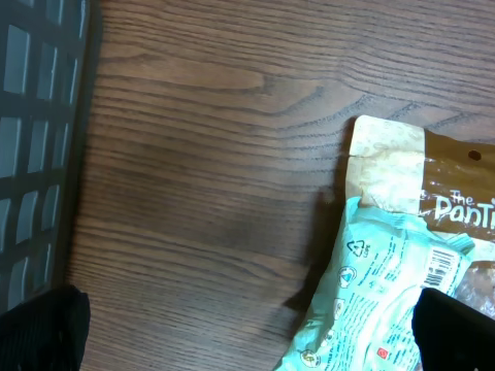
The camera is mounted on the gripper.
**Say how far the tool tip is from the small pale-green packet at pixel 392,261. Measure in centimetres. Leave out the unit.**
11.8

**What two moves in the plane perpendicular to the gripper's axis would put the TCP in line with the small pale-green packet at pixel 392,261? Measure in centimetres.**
8.1 right and 4.4 down

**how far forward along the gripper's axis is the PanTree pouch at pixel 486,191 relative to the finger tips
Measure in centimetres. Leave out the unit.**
10.4

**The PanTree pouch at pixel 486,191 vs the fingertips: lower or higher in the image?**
higher

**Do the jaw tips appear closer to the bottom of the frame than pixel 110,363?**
no

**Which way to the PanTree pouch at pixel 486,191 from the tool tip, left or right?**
right

